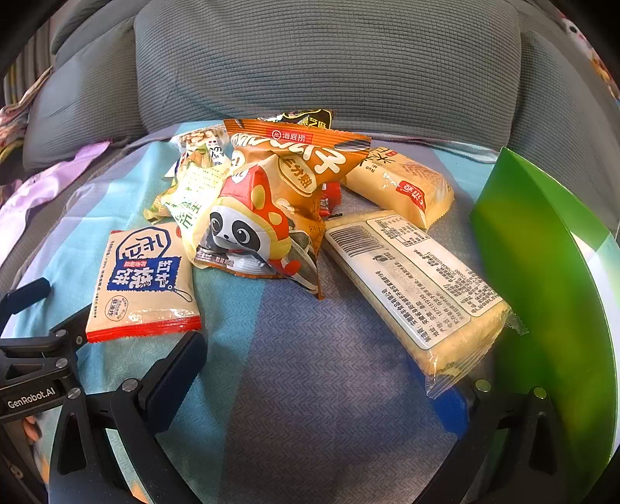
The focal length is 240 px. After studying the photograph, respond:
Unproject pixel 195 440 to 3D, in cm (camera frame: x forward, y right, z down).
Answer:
(7.6, -5.0, 7.7)

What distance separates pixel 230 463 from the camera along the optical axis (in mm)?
71

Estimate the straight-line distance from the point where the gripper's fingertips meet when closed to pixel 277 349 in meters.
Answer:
0.03

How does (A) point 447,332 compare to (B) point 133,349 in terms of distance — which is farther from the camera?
(B) point 133,349

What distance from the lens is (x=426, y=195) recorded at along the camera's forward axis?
0.14 meters

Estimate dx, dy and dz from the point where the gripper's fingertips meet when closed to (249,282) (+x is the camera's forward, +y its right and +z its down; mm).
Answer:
(2, -35, -27)

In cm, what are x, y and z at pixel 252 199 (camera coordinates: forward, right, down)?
(9.7, -2.4, -2.8)

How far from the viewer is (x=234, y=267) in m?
0.13

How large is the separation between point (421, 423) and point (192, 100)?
437 mm

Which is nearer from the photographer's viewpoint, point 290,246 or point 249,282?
point 290,246

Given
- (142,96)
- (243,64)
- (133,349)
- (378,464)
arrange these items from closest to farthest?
(378,464), (133,349), (243,64), (142,96)

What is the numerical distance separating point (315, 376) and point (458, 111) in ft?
1.22

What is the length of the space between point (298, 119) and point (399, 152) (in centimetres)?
14.8

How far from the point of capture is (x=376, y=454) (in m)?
0.07

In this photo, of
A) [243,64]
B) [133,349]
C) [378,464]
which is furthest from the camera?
[243,64]

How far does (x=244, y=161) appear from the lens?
10.6 cm

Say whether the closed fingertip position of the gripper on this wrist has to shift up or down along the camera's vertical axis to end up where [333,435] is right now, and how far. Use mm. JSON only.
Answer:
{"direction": "down", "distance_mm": 35}

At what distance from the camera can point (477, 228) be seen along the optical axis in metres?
0.15

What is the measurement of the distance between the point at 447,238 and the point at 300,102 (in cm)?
25.3

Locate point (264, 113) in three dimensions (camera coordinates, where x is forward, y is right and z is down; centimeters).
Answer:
(28.0, -6.2, -21.1)

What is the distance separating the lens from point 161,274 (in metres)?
0.12

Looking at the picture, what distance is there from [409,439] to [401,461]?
0.01 meters

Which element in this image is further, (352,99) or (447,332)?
(352,99)

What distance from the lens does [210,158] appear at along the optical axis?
6.86 inches

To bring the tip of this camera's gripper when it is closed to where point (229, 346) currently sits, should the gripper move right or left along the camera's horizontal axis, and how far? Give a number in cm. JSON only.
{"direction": "left", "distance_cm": 3.9}

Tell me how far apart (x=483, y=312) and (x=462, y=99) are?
327 mm

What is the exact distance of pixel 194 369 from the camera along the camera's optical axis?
8.8 centimetres
